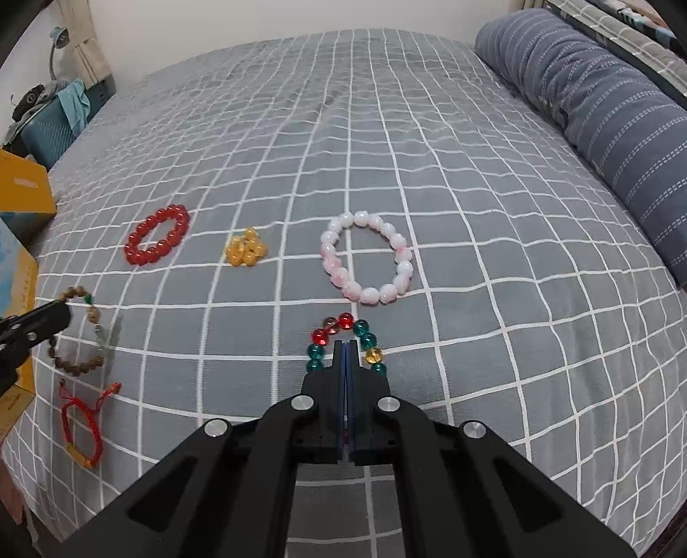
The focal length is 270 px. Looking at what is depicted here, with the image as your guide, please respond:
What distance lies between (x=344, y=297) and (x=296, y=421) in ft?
0.367

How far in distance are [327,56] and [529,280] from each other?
2.419 feet

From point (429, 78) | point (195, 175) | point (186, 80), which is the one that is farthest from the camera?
point (186, 80)

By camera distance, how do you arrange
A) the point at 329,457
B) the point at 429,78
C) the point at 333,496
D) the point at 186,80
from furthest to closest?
the point at 186,80
the point at 429,78
the point at 333,496
the point at 329,457

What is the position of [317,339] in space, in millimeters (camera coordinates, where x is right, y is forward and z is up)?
(-15, 158, -35)

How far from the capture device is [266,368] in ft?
0.492

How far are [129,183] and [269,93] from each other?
1.046 ft

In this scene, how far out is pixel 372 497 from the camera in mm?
110

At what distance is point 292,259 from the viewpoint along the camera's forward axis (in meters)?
0.193

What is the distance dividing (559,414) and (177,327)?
10.54 inches

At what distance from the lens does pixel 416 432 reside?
62 mm

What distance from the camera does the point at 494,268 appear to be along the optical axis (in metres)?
0.183

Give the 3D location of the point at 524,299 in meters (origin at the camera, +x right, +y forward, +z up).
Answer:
(0.131, 0.167, -0.015)

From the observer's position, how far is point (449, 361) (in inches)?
5.87

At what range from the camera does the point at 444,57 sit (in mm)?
545

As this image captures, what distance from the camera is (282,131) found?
327 millimetres

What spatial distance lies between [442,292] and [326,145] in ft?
0.734

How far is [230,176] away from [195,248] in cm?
10.7

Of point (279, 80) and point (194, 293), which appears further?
point (279, 80)

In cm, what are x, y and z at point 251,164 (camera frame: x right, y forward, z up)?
(-10.5, 27.9, 13.0)

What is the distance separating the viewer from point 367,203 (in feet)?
0.740

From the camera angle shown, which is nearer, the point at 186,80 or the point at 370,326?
the point at 370,326
